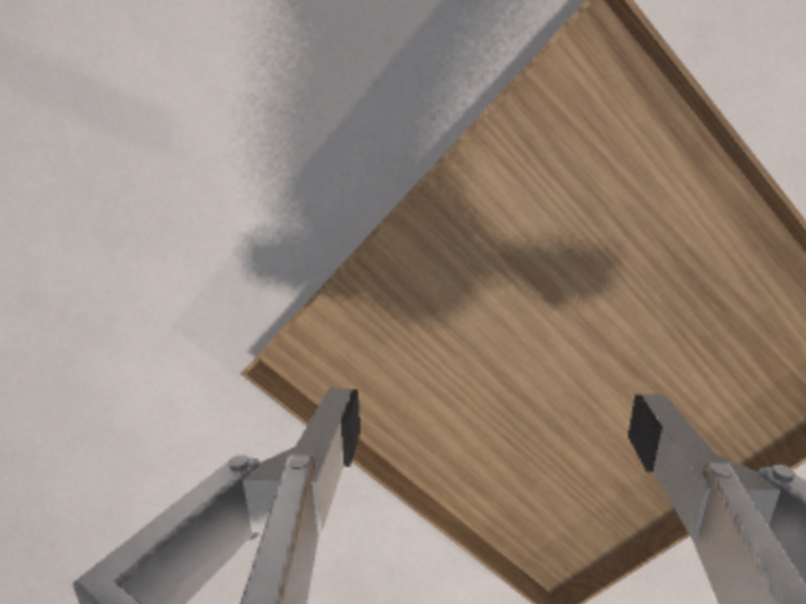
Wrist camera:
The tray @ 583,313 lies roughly 4.2in from the fingertips.
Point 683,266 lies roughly 5.4in from the fingertips.
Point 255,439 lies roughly 7.2in from the fingertips.
